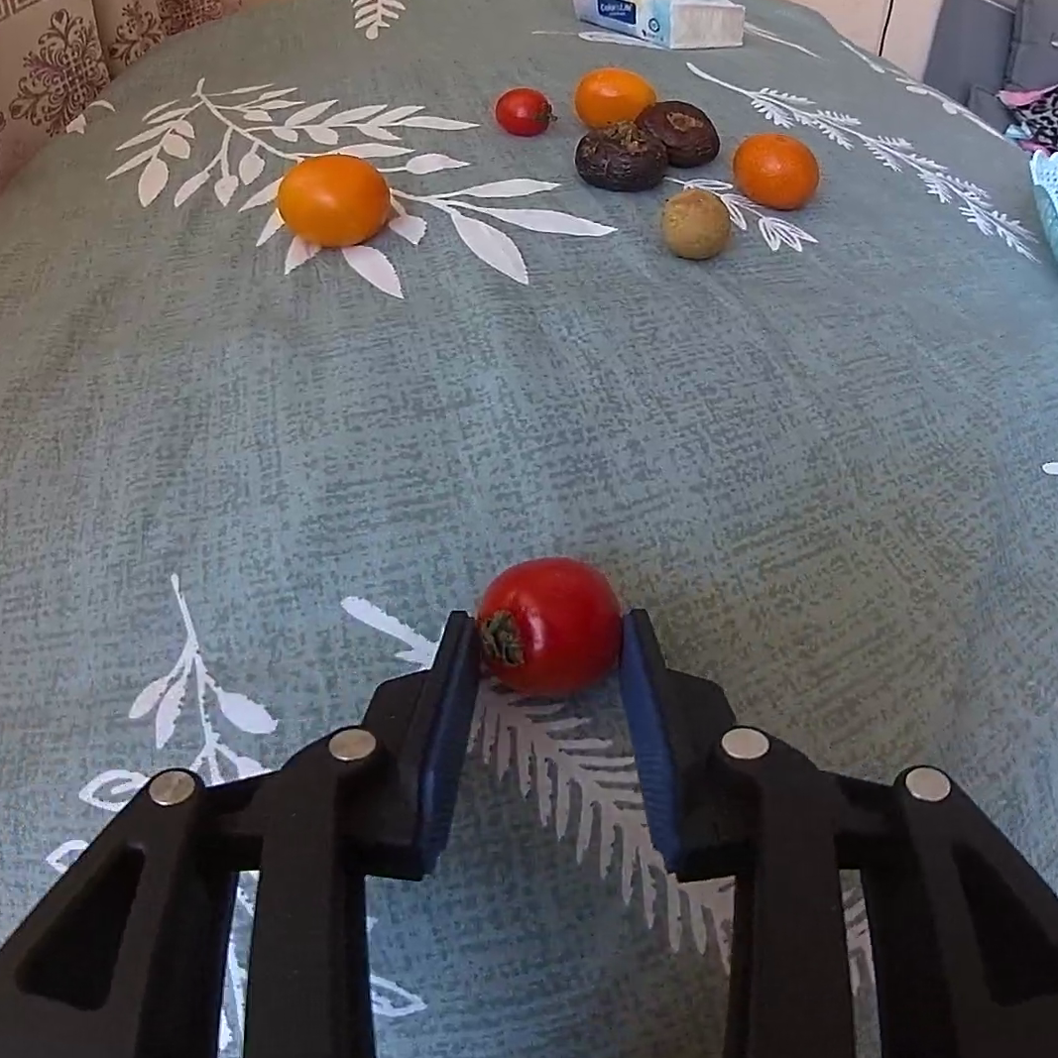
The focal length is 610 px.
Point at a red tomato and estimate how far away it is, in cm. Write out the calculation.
Location: (551, 617)
Opposite edges: (478, 626), (620, 626)
Size in the image = 620 - 478 = 142 px
True size ≈ 2.7 cm
Depth = focal length * true size / size in the image = 610 * 2.7 / 142 = 11.6 cm
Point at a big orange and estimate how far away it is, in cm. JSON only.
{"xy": [331, 196], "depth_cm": 19.7}
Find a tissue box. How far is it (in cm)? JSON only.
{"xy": [634, 4], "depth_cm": 38.0}
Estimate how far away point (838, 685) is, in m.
0.121
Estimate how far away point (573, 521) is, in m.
0.146
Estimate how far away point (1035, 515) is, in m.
0.150
